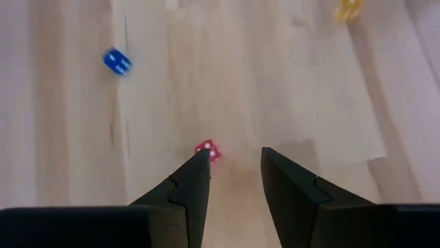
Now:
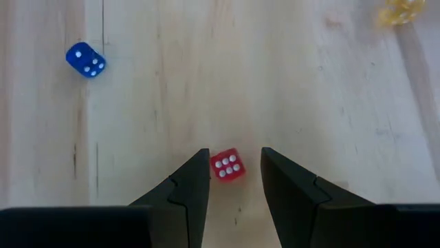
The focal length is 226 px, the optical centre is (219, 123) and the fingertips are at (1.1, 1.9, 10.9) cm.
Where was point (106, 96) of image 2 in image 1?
[132, 88]
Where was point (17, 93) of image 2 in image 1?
[69, 89]
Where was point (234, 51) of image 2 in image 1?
[225, 48]
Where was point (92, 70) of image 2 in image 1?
[121, 68]
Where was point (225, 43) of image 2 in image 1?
[218, 43]
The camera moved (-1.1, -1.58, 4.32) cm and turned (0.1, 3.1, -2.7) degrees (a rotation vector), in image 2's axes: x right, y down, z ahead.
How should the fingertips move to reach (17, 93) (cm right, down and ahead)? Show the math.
Same point in image 1: (69, 89)
Lens distortion: small
With the camera's turn undone = (69, 89) rotated by (-0.1, -3.1, 2.7) degrees = (53, 81)
Parallax in x = 53 - 17 = 36 px
Pixels from centre = 53 - 219 = -166 px
Depth = (focal length * move right - pixels from centre * move ahead) / parallax = (226 * (-1.1) - (-166) * 4.32) / 36 = (-248.6 - (-717.12)) / 36 = 468.52 / 36 = 13.0 cm
Right of the camera: about -11.8 cm
Down from the camera: about -1.8 cm
Offset = (right, down, depth) - fingertips = (-11.8, -1.8, 13.0) - (1.1, 1.9, 10.9) = (-12.9, -3.7, 2.1) cm
Between the fingers? no
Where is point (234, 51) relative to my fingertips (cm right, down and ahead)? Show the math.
Same point in image 1: (225, 48)
Lens distortion: small
With the camera's turn undone = (225, 48) rotated by (-0.1, -3.1, 2.7) degrees = (216, 49)
Parallax in x = 216 - 234 = -18 px
Pixels from centre = 216 - 219 = -3 px
Depth = (focal length * move right - pixels from centre * move ahead) / parallax = (226 * (-1.1) - (-3) * 4.32) / (-18) = (-248.6 - (-12.96)) / (-18) = -235.64 / (-18) = 13.1 cm
Right of the camera = (x - centre x) * depth / focal length = (234 - 219) * 13.1 / 226 = 0.9 cm
Down from the camera = (y - centre y) * depth / focal length = (51 - 123) * 13.1 / 226 = -4.2 cm
Offset = (right, down, depth) - fingertips = (0.9, -4.2, 13.1) - (1.1, 1.9, 10.9) = (-0.2, -6.1, 2.2) cm
Between the fingers? no
